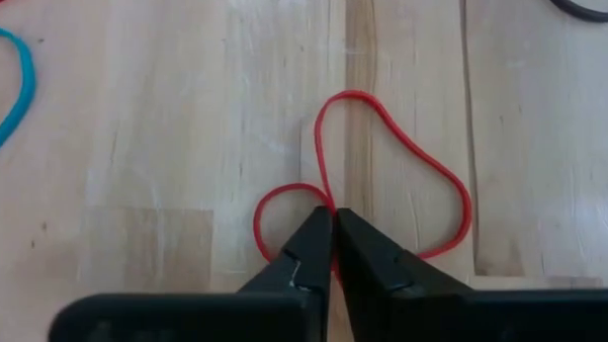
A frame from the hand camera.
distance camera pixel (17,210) 3.8 in
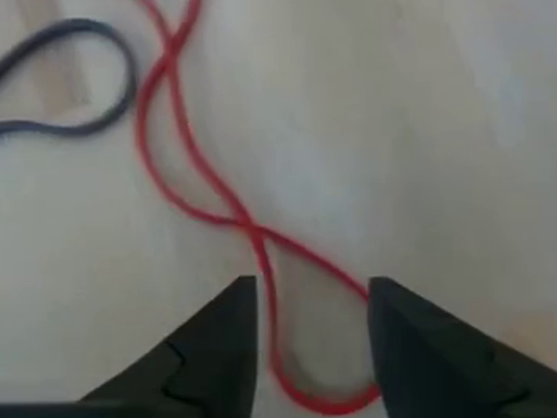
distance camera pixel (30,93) 4.7 in
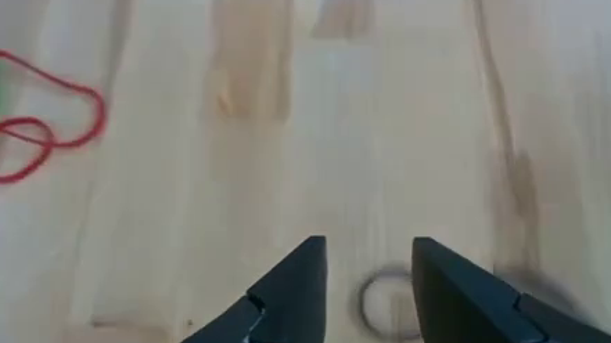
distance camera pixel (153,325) 7.2 in
